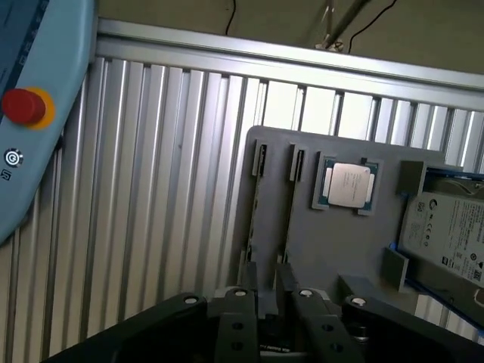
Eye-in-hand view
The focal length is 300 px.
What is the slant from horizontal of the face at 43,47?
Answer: roughly 4°
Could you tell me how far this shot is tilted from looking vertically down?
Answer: roughly 4°
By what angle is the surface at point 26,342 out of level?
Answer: roughly 0°
